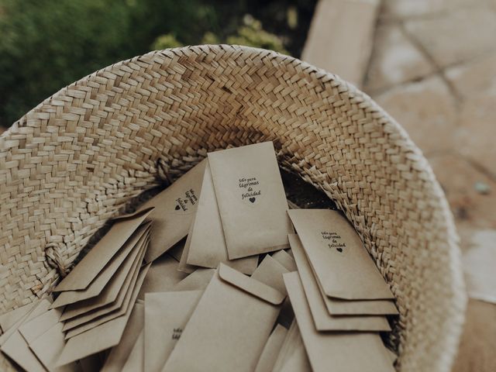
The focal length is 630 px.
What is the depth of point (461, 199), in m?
0.84
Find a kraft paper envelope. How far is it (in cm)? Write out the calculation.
Position in the image: (250, 199)
Endpoints: (241, 148), (261, 252)
Size in pixels = sqrt((261 - 241)^2 + (252 - 148)^2) = 106 px
Physical size: about 10.9 cm
Distance = focal length * physical size / size in pixels = 630 * 10.9 / 106 = 64.8 cm
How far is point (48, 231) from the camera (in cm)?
62.5
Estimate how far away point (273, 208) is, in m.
0.65
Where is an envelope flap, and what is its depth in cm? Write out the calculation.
Position in the image: (250, 285)
Endpoints: (218, 269), (282, 301)
Size in pixels = sqrt((282 - 218)^2 + (301 - 269)^2) = 72 px
Physical size: about 6.6 cm
Distance = focal length * physical size / size in pixels = 630 * 6.6 / 72 = 57.8 cm
